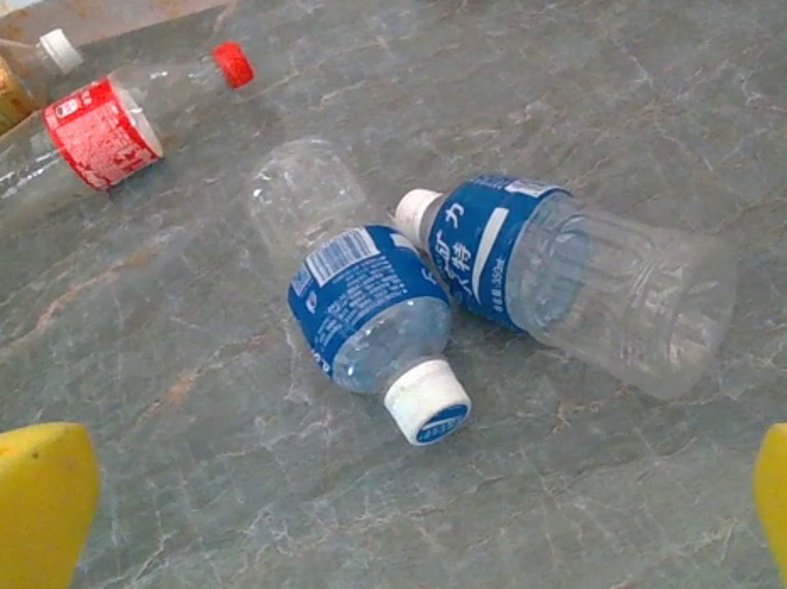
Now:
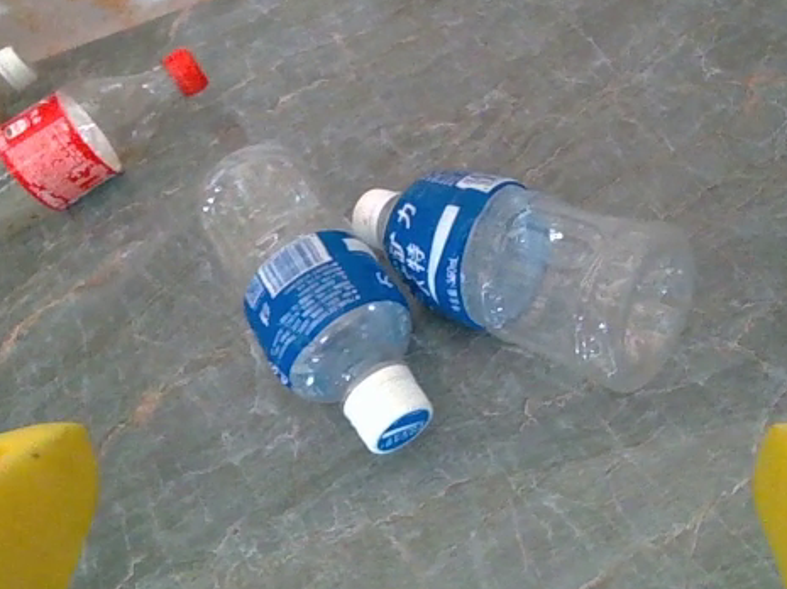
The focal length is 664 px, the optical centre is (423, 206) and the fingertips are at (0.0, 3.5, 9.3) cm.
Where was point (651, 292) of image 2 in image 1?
[694, 304]
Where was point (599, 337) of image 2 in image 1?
[646, 343]
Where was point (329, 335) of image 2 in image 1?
[373, 327]
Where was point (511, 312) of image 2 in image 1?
[556, 314]
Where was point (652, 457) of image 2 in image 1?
[684, 467]
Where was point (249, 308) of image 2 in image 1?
[295, 296]
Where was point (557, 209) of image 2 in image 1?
[607, 217]
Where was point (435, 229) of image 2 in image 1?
[483, 230]
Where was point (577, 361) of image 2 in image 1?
[621, 366]
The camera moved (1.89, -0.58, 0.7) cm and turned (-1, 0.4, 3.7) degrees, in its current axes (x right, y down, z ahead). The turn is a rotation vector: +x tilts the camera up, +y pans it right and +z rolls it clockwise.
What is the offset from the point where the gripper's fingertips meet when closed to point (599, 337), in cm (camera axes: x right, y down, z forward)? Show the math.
Match in image 1: (646, 343)
Lens distortion: small
Corrected for the turn = (646, 343) rotated by (1, -0.4, -3.7) degrees = (648, 316)
Parallax in x = 648 - 599 = 49 px
Pixels from centre = 648 - 423 = 225 px
Depth = (focal length * move right - pixels from centre * move ahead) / parallax = (664 * 1.89 - 225 * 0.7) / 49 = (1254.96 - 157.5) / 49 = 1097.46 / 49 = 22.4 cm
Right of the camera = (x - centre x) * depth / focal length = (599 - 423) * 22.4 / 664 = 5.9 cm
Down from the camera = (y - centre y) * depth / focal length = (337 - 206) * 22.4 / 664 = 4.4 cm
From the fingertips = (right, down, depth) - fingertips = (5.9, 4.4, 22.4) - (0.0, 3.5, 9.3) = (5.9, 0.9, 13.1) cm
Is that point where the fingertips would close? no
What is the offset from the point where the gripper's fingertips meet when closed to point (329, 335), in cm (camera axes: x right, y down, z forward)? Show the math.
Match in image 1: (373, 327)
Lens distortion: small
Corrected for the turn = (373, 327) rotated by (1, -0.4, -3.7) degrees = (376, 318)
Parallax in x = 376 - 329 = 47 px
Pixels from centre = 376 - 423 = -47 px
Depth = (focal length * move right - pixels from centre * move ahead) / parallax = (664 * 1.89 - (-47) * 0.7) / 47 = (1254.96 - (-32.9)) / 47 = 1287.86 / 47 = 27.4 cm
Right of the camera = (x - centre x) * depth / focal length = (329 - 423) * 27.4 / 664 = -3.9 cm
Down from the camera = (y - centre y) * depth / focal length = (335 - 206) * 27.4 / 664 = 5.3 cm
From the fingertips = (right, down, depth) - fingertips = (-3.9, 5.3, 27.4) - (0.0, 3.5, 9.3) = (-3.9, 1.8, 18.1) cm
Is that point where the fingertips would close? no
